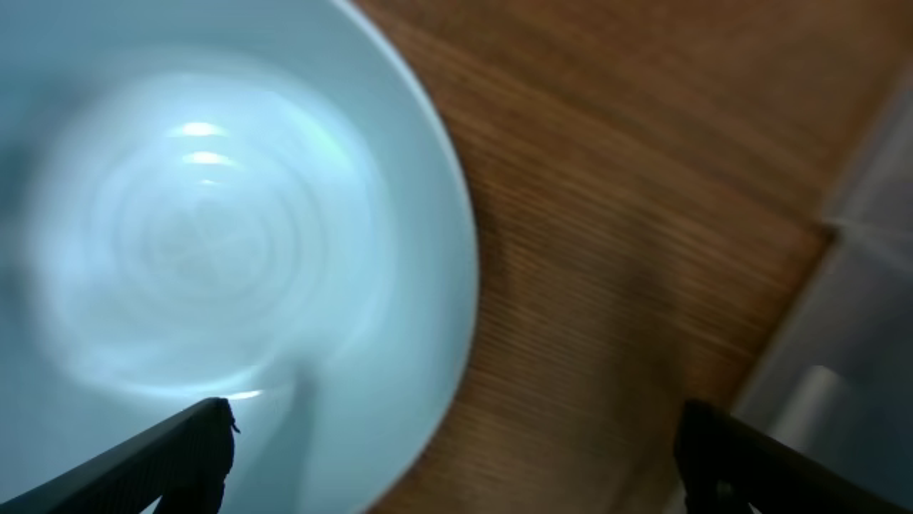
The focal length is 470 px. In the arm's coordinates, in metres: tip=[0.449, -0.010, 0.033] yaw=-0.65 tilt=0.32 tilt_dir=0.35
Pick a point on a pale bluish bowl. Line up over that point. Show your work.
Pale bluish bowl: pixel (214, 229)
Where the gripper would land: (429, 346)
Error right in the image ≈ -0.055 m
Error up in the image ≈ 0.036 m
Image right, in the arm's axes = (cos(yaw), sin(yaw)) = (cos(-0.65), sin(-0.65)) = (0.796, -0.605)
Image up, in the arm's axes = (-sin(yaw), cos(yaw)) = (0.605, 0.796)
Move = error right × image right + error up × image up = -0.055 × (0.796, -0.605) + 0.036 × (0.605, 0.796) = (-0.022, 0.062) m
Goal = tip + move = (0.449, -0.010) + (-0.022, 0.062) = (0.427, 0.052) m
Length of the move = √((-0.022)² + 0.062²) = 0.066 m
Already lined up (within 0.02 m)? 0.066 ≥ 0.02, so no
